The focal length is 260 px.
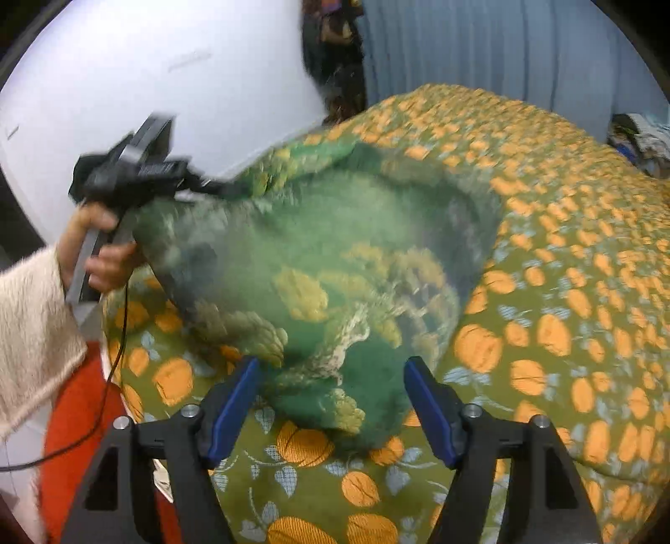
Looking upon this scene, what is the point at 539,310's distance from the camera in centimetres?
21.1

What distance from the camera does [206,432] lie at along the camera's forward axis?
0.230 ft

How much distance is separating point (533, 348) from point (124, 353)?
1.557 feet

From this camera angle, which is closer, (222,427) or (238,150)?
(222,427)

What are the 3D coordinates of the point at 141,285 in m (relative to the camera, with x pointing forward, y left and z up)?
(0.328, 0.301, 0.005)

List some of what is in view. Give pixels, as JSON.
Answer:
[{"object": "blue curtain", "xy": [503, 50]}, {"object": "bed", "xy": [565, 260]}, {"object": "large green patterned garment", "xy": [318, 272]}]

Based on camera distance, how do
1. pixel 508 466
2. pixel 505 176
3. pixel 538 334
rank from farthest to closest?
pixel 505 176, pixel 538 334, pixel 508 466

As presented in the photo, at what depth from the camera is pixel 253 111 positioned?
60.33 inches

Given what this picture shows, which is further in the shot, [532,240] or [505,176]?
[505,176]

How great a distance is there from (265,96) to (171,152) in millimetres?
857

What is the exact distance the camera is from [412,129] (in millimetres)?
587

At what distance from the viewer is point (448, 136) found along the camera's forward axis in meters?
0.543

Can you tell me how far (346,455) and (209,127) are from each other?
187.0 cm

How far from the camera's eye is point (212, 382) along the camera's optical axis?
0.229 metres

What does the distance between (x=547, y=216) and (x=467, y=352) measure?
34.2 cm

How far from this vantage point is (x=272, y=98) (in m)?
1.587

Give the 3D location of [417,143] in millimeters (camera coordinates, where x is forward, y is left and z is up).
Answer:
(523, -206, 347)

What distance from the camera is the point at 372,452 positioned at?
17.1 centimetres
